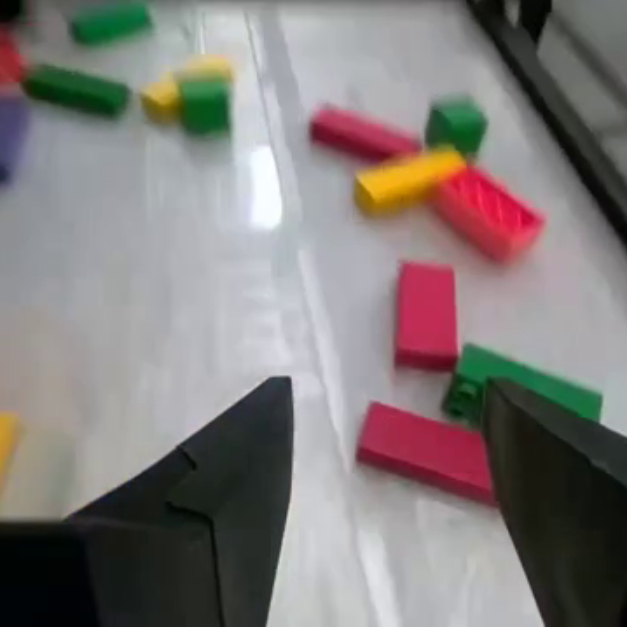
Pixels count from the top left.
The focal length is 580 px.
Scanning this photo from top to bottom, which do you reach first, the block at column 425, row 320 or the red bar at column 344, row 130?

The red bar.

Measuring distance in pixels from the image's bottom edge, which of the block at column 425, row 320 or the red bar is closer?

The block.

